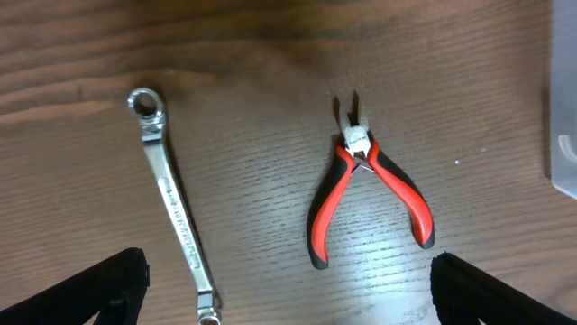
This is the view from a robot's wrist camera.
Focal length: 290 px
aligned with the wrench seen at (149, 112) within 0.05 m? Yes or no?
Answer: no
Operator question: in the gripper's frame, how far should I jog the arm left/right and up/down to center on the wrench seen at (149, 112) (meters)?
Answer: left: 0.081, up: 0.024
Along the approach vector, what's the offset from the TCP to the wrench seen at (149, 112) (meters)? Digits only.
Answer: 0.094
